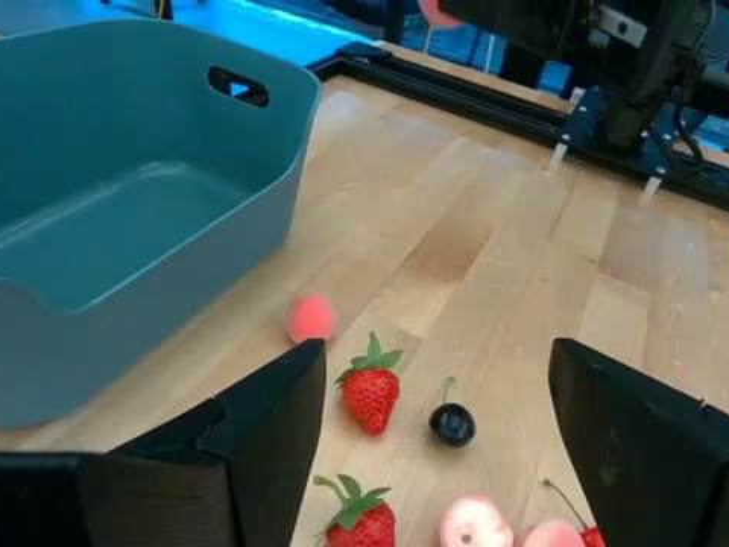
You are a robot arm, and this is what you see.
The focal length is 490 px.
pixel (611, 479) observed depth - 2.9 inches
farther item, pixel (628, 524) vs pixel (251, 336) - pixel (251, 336)
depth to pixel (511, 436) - 11.1 inches
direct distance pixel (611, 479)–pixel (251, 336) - 10.5 inches
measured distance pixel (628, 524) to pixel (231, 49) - 15.2 inches
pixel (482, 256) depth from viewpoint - 16.1 inches
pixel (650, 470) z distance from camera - 2.5 inches
